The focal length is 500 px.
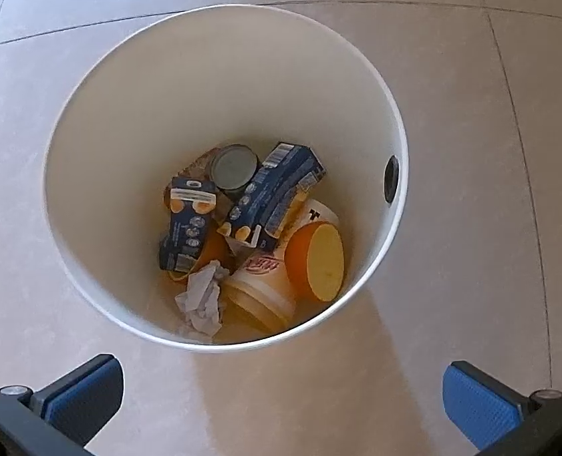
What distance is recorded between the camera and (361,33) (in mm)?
615

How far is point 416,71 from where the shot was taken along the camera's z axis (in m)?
0.59

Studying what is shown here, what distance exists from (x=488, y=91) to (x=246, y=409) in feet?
1.54

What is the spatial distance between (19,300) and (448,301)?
18.08 inches

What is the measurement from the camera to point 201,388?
45.3cm

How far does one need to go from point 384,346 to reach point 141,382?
0.24 metres

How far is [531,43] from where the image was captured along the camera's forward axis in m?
0.59

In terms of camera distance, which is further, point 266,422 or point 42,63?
point 42,63

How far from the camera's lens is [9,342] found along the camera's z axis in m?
0.47

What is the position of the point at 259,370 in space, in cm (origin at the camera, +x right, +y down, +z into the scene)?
(-2.1, 13.4, 45.8)

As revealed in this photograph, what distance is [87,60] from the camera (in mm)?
606

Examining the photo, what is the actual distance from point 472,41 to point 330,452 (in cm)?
53.4

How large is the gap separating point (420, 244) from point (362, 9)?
13.15 inches

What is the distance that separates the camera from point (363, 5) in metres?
0.63

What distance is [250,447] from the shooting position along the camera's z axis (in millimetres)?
435

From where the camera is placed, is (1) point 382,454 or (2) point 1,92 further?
(2) point 1,92

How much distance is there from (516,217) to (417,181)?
12.4 cm

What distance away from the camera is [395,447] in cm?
43.0

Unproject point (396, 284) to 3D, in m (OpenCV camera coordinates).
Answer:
(0.118, 0.058, 0.497)

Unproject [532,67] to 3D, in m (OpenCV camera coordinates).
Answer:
(0.331, -0.219, 0.581)

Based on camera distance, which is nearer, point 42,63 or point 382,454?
point 382,454
